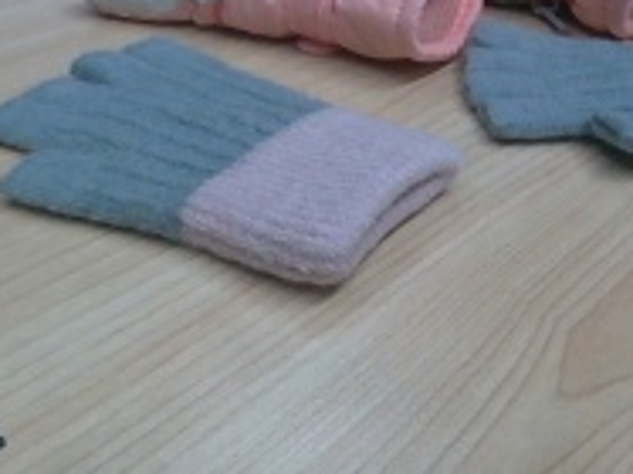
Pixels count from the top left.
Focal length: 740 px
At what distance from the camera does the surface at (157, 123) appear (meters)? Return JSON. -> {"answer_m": 0.252}
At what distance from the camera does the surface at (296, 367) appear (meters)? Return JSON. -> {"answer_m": 0.176}
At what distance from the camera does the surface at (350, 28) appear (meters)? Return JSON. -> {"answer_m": 0.308}
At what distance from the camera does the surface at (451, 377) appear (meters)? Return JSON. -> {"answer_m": 0.175}
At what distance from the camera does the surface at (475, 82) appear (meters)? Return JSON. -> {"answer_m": 0.294}
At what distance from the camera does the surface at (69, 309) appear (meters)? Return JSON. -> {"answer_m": 0.189}
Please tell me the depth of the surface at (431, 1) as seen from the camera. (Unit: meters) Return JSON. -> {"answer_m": 0.320}
